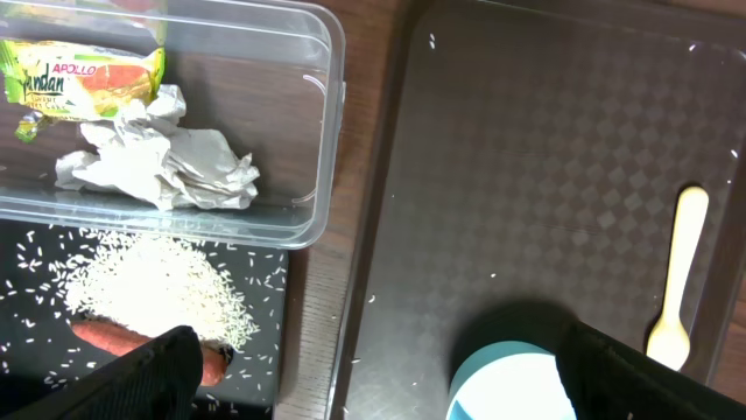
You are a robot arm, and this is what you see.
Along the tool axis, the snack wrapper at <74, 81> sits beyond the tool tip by 22.0 centimeters.
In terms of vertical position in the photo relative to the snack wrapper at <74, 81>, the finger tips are further down.
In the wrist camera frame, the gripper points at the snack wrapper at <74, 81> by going up.
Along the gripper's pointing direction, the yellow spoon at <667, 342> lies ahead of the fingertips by 15.8 centimeters.
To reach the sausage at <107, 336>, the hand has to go left.
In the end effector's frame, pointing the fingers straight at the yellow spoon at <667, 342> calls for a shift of 23.9 centimeters to the right and 16.0 centimeters down.
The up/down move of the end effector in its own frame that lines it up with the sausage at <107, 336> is 15.7 centimeters down.
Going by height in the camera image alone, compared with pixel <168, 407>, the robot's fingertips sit higher.
